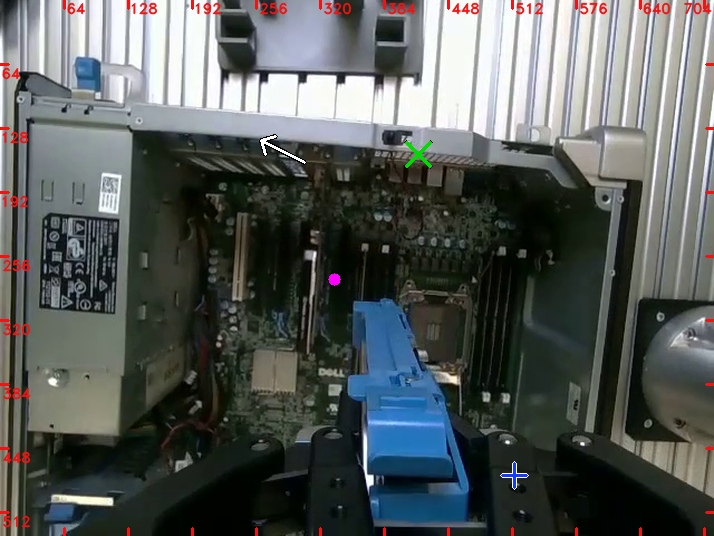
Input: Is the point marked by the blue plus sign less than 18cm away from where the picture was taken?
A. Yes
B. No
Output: A
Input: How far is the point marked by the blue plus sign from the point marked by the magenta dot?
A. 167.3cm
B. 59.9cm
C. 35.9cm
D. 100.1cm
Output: C
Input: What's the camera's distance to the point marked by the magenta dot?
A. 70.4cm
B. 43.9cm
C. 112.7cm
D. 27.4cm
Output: B
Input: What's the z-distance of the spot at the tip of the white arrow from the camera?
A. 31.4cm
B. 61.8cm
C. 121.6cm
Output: A
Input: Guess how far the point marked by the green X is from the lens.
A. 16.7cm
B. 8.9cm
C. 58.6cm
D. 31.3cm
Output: D
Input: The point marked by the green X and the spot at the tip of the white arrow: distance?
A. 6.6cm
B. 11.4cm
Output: B
